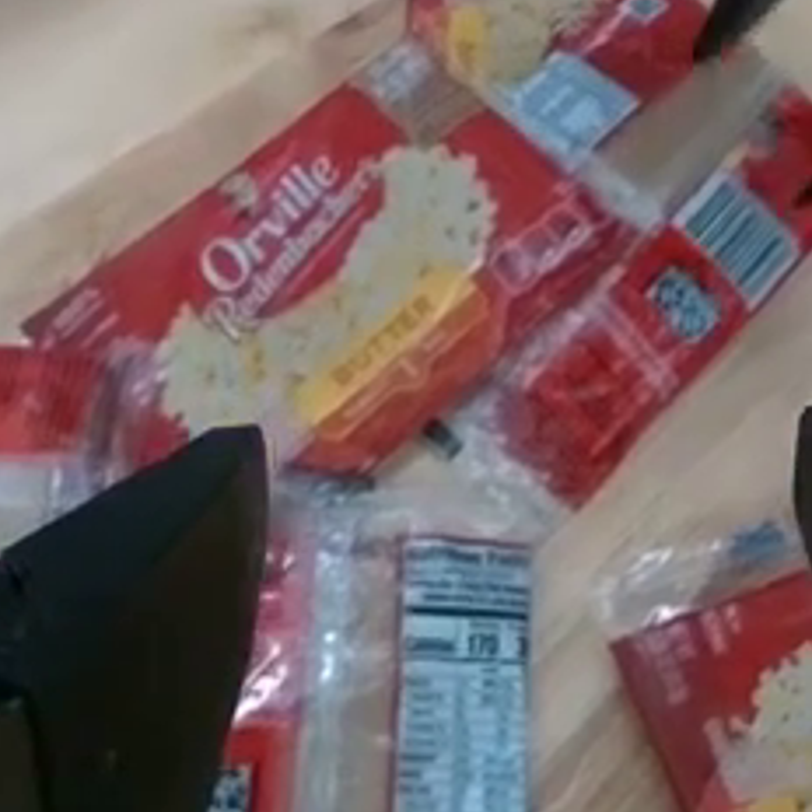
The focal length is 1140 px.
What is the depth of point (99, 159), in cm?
36.8
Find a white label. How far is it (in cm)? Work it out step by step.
Position in the image: (463, 628)
Edges: (401, 713), (527, 715)
Size in the image = sqrt((527 - 401)^2 + (715 - 713)^2) = 126 px
Physical size: about 3.2 cm
Depth = focal length * physical size / size in the image = 1140 * 3.2 / 126 = 29.0 cm
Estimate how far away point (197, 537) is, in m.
0.087
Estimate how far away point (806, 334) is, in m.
0.359
